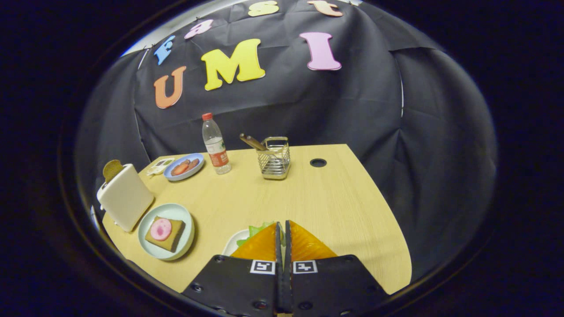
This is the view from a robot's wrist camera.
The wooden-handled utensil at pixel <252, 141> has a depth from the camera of 32 cm.
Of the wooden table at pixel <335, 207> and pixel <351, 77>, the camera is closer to the wooden table at pixel <335, 207>.
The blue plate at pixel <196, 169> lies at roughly 47 cm from the camera.
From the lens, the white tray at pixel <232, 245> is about 21 cm away.
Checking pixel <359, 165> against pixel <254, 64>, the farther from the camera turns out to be pixel <254, 64>.
